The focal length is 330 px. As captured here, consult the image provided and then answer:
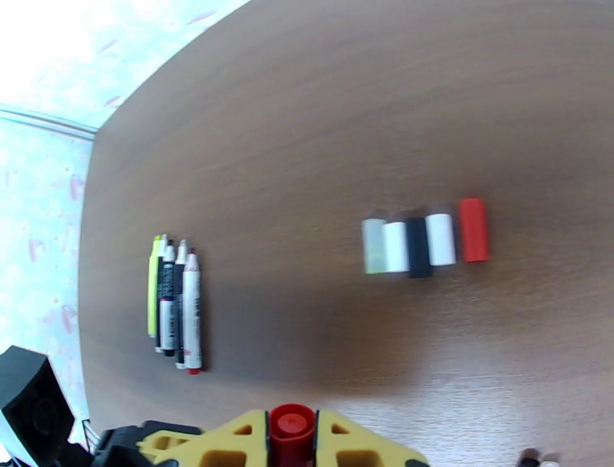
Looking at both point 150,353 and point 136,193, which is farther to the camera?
point 136,193

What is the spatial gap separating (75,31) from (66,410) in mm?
583

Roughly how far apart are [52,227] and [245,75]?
23.35 inches

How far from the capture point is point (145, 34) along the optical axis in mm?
405

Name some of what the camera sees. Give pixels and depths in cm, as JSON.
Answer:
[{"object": "red cap", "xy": [292, 421], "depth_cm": 8.2}, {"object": "brown tabletop", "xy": [307, 138], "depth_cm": 26.6}]

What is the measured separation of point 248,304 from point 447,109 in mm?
232

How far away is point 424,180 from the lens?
8.16 inches

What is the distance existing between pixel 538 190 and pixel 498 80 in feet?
0.292

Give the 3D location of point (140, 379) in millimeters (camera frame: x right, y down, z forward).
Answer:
(-225, 174, 392)

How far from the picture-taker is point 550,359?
5.78 inches

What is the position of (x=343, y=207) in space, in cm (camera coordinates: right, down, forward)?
(3.3, -3.7, 24.1)

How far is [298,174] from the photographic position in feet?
0.875

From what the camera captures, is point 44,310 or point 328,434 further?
point 44,310

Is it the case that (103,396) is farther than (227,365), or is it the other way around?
(103,396)

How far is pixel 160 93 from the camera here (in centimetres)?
44.3

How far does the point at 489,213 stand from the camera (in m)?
0.181

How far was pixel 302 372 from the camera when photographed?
0.249 meters

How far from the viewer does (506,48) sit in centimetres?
16.7
